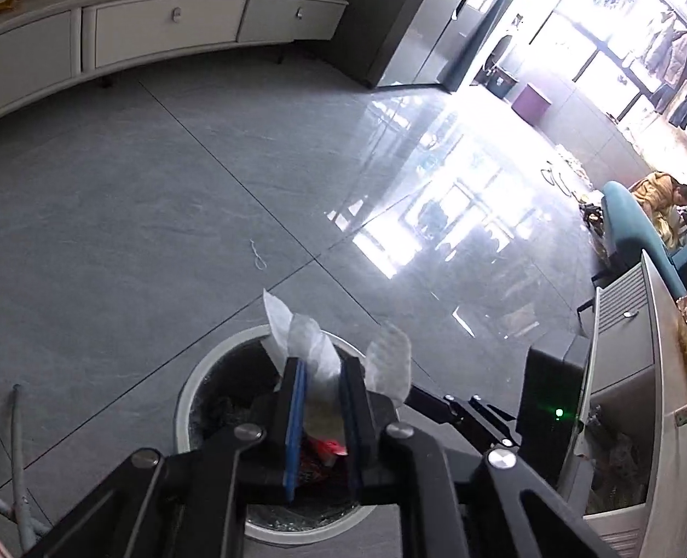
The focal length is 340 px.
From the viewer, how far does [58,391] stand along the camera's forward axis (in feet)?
1.333

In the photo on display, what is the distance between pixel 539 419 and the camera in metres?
0.119

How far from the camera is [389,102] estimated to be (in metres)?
1.497

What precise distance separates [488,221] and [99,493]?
1.385 metres

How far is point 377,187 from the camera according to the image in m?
1.051

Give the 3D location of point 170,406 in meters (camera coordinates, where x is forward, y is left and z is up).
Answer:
(0.497, 0.297, -0.222)

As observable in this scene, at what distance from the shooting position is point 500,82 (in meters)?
2.651

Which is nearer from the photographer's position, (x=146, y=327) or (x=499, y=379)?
(x=146, y=327)

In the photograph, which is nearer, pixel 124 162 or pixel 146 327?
pixel 146 327

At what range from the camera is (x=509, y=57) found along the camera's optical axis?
2576 mm

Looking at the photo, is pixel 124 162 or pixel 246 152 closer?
pixel 124 162

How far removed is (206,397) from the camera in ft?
1.152

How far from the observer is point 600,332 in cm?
94.4

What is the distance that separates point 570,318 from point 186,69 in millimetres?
1870

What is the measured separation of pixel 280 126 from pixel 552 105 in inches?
122.41

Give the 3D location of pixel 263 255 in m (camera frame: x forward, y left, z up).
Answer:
(0.740, 0.181, 0.052)

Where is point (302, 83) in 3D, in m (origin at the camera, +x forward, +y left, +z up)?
(1.271, 0.164, 0.848)

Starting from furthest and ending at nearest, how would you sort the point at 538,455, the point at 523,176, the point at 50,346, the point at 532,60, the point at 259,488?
the point at 532,60
the point at 523,176
the point at 50,346
the point at 538,455
the point at 259,488

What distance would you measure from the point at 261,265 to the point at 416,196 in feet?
2.082

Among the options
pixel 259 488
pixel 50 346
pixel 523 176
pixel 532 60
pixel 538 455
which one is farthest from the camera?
pixel 532 60

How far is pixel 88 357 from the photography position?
0.466 metres

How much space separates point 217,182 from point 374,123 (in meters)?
0.785

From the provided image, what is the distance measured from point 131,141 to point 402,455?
3.323ft
